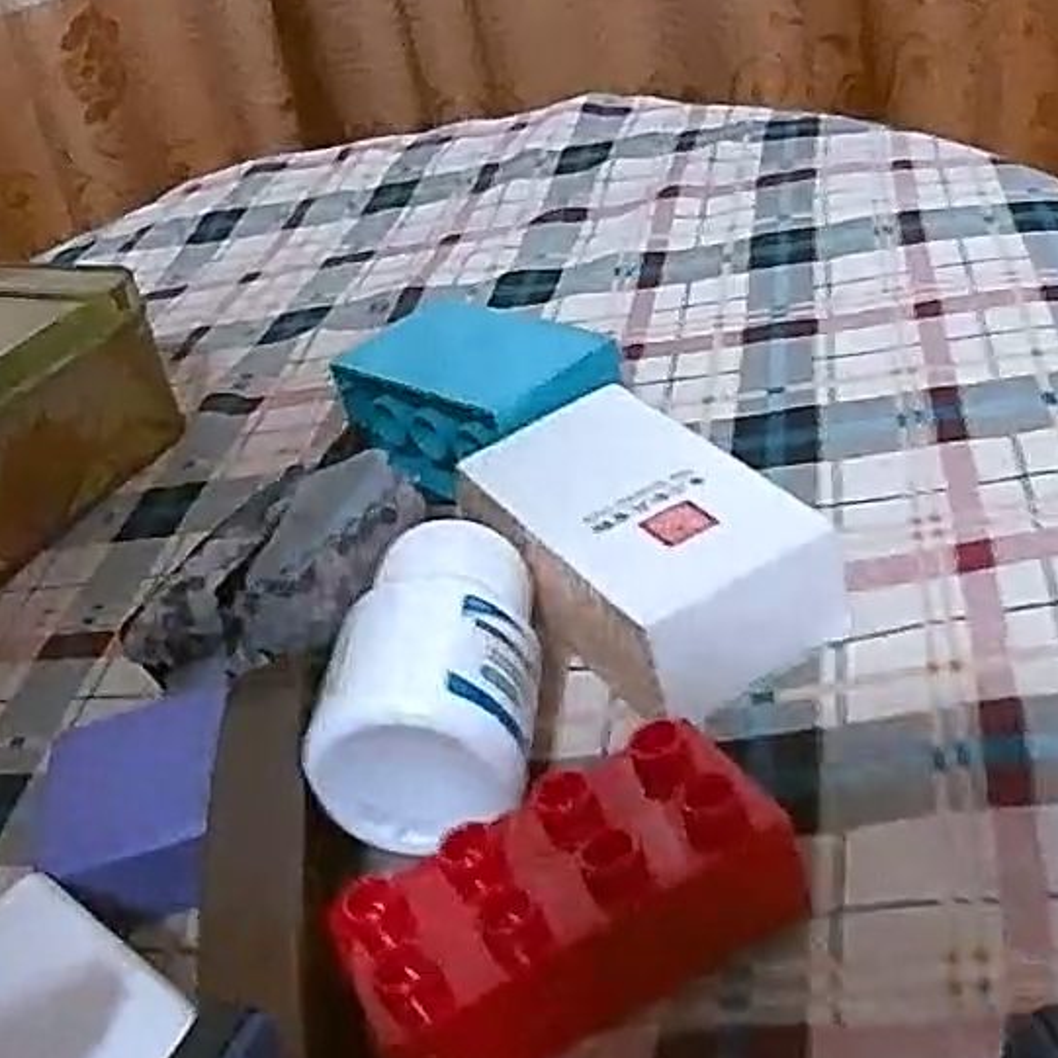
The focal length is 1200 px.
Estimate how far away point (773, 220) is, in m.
0.361
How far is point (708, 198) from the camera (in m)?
0.381
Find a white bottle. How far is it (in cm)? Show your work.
Location: (423, 718)
Edges: (332, 656), (532, 719)
Span in pixels = sqrt((532 - 332)**2 + (719 - 656)**2) = 210 px
Actual span ~ 3.3 cm
Depth = focal length * actual span / span in pixels = 1200 * 3.3 / 210 = 18.9 cm
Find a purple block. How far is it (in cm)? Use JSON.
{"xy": [118, 798], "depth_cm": 19.6}
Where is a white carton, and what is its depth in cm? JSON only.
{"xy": [683, 577], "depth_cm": 19.8}
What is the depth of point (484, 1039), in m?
0.154
